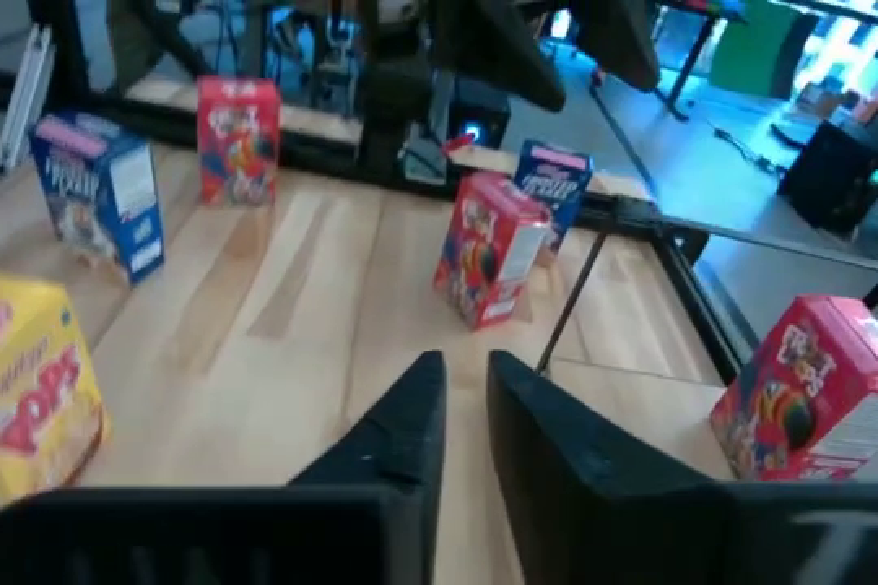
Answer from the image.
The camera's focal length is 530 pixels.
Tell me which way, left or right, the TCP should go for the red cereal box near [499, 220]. Right!
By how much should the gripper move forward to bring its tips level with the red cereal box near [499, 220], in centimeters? The red cereal box near [499, 220]: 32.5 cm.
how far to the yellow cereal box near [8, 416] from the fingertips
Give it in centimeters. 25.0 cm.
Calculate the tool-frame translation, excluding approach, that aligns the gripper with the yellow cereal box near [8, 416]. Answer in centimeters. You'd move 20.6 cm to the left and 8.6 cm down.
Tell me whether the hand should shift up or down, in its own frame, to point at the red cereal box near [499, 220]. To aim directly at the red cereal box near [499, 220], the end effector must shift, in its own frame, down.
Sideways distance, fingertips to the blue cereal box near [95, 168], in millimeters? About 248 mm to the left, I think.
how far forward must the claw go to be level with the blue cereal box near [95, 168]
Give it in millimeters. Approx. 282 mm.
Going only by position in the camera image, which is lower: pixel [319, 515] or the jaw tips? In the camera image, pixel [319, 515] appears lower than the jaw tips.
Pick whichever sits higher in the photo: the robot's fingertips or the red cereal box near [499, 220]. The red cereal box near [499, 220] is higher in the photo.
